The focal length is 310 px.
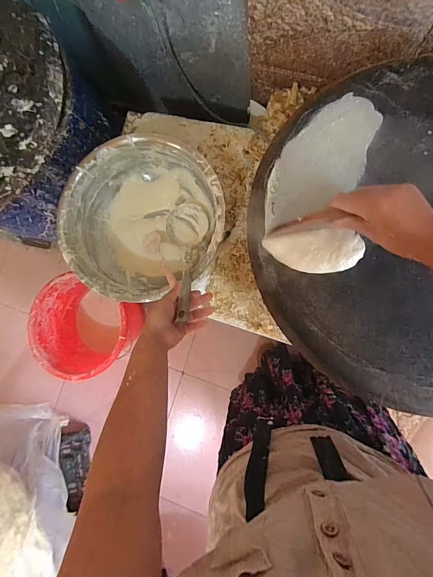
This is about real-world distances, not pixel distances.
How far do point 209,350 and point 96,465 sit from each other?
3.293 ft

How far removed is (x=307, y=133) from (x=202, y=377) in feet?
3.685

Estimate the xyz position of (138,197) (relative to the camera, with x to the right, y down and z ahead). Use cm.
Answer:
(-21.1, -25.4, 82.1)

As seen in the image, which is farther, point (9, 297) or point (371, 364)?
point (9, 297)

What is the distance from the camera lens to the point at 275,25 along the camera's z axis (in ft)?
1.900

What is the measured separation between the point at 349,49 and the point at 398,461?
78.8 centimetres

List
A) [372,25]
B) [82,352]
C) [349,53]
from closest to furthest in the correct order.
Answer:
[372,25] < [349,53] < [82,352]

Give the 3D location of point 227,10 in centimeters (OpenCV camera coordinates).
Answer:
(2.2, -59.4, 59.0)

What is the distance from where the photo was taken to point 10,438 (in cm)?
119.3

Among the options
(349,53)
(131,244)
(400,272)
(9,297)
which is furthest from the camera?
(9,297)

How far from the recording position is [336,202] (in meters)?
0.384

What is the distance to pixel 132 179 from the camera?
81.4cm

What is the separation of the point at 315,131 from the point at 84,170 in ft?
1.797

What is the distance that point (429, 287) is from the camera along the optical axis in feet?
1.455

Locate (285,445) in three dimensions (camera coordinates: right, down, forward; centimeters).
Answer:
(11.5, 25.4, 55.5)

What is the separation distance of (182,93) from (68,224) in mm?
551

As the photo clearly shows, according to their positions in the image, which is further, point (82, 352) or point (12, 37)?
point (82, 352)

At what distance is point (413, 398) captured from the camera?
1.535ft

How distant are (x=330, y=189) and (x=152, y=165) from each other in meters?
0.511

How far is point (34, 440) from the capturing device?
1164 millimetres

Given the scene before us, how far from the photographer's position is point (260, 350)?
1.303m

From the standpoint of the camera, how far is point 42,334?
1.192m

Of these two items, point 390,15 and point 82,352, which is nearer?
point 390,15
